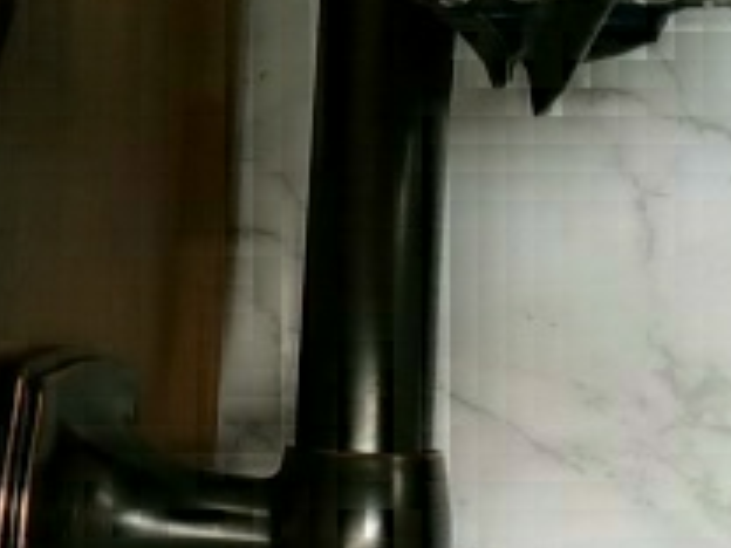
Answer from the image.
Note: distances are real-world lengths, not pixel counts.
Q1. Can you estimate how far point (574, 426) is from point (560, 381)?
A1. approximately 1.0 cm

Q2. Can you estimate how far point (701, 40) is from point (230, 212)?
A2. approximately 10.9 cm

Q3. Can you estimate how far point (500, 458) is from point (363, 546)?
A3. approximately 9.0 cm

